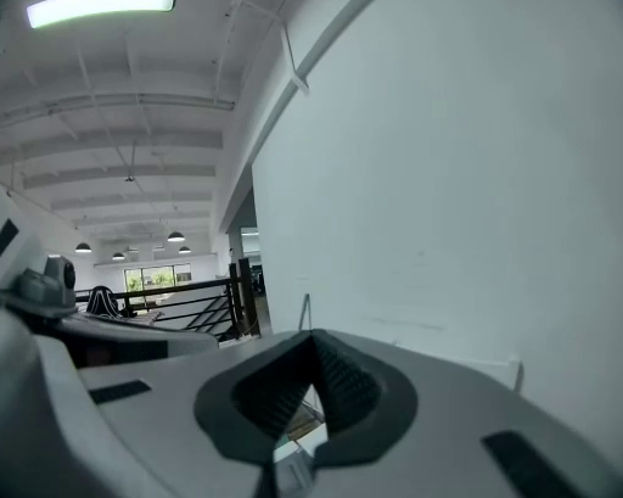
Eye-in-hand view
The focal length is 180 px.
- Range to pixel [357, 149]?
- 22.6 in
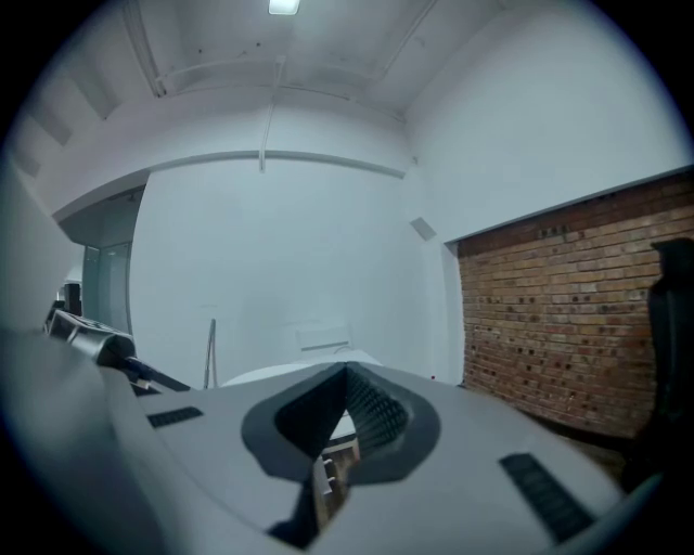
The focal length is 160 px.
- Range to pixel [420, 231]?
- 53.2 in
